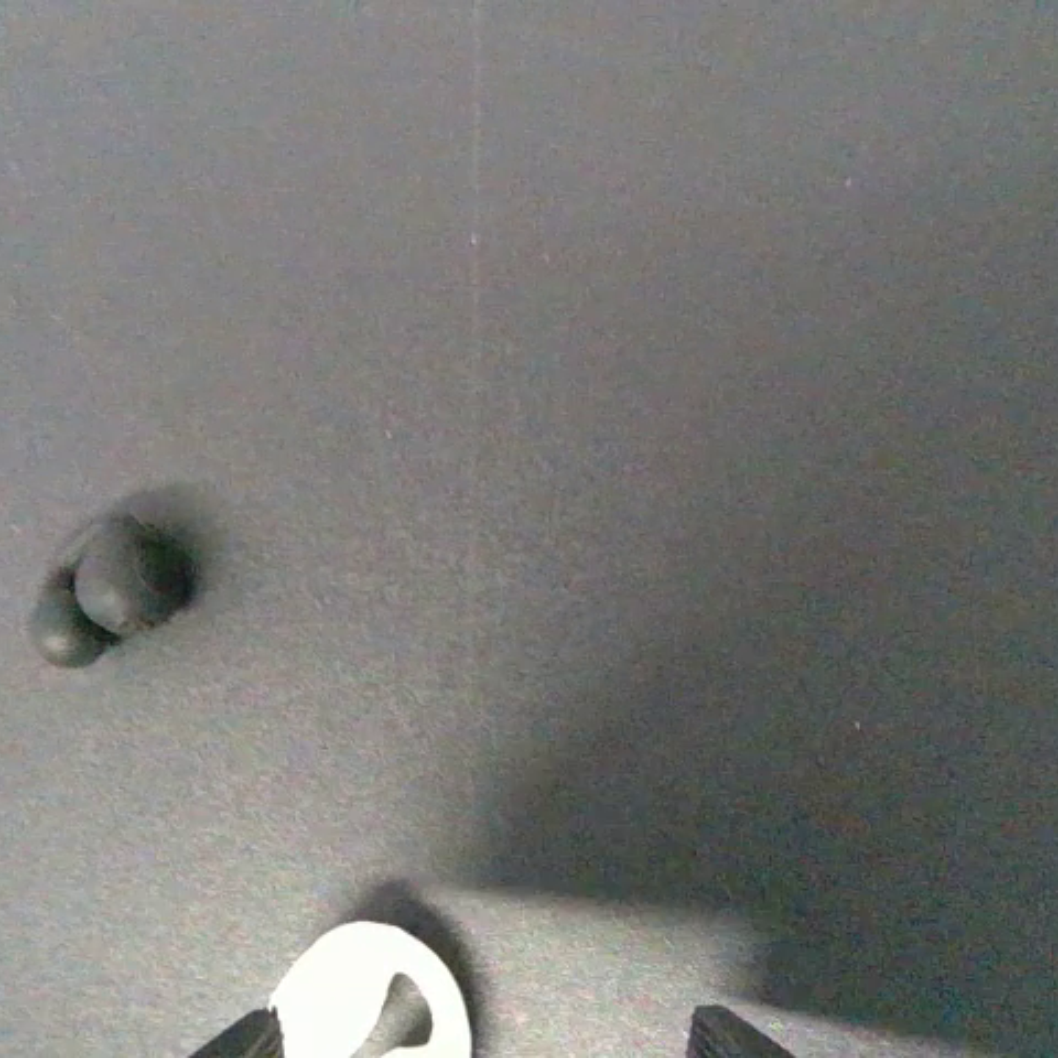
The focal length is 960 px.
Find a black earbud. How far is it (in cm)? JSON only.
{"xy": [117, 585], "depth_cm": 14.2}
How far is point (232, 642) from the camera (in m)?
0.150
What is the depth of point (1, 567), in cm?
16.8
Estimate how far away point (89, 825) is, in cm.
15.5
